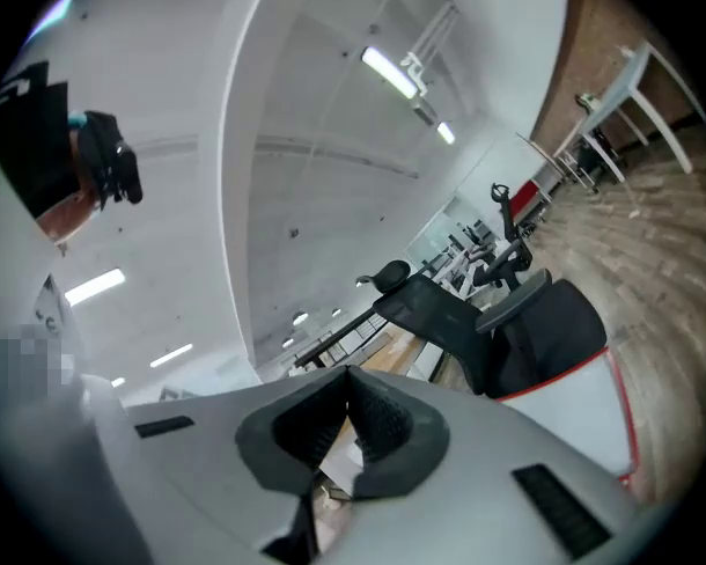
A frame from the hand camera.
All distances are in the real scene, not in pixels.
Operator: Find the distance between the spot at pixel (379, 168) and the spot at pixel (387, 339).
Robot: ~4.08m.
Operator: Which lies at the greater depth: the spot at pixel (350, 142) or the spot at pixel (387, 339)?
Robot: The spot at pixel (350, 142).
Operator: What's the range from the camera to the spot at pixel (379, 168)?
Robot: ~3.68m.
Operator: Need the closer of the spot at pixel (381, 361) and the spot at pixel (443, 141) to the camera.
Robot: The spot at pixel (381, 361).
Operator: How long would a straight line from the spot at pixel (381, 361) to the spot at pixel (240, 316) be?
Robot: ~2.59m.
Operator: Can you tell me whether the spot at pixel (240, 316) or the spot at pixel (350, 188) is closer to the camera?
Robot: The spot at pixel (240, 316).
